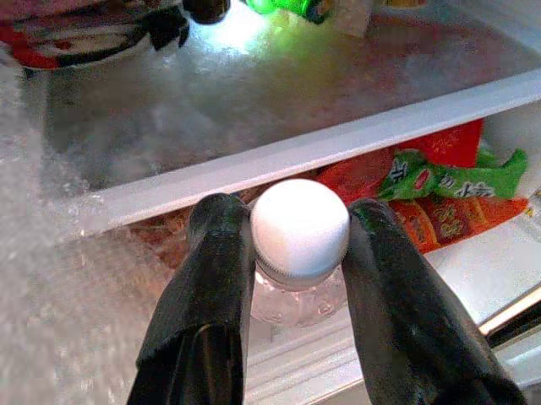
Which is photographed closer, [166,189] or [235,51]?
[166,189]

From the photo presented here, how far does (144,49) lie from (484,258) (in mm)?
605

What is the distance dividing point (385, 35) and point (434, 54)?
0.206 ft

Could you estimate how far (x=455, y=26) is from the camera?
41.2cm

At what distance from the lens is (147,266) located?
231mm

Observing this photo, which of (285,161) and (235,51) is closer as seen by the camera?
(285,161)

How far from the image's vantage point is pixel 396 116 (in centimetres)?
31.7

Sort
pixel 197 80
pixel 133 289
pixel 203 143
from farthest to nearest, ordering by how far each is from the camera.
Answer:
pixel 197 80 > pixel 203 143 > pixel 133 289

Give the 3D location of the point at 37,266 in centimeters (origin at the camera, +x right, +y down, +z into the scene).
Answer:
(-9.7, 2.6, 14.2)

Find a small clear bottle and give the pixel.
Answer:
(296,291)

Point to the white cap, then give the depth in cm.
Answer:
(300, 229), 8.7 cm

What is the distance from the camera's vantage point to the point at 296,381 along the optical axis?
2.050ft

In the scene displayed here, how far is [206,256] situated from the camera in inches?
2.73

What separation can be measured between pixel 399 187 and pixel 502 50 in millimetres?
186

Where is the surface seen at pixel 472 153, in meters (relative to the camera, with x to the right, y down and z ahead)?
(0.225, -0.055, 0.389)

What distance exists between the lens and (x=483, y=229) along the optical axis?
0.47 metres

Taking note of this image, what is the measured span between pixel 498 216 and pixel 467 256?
16.2 centimetres

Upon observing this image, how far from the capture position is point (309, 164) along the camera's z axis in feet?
0.94

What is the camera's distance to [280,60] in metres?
0.39
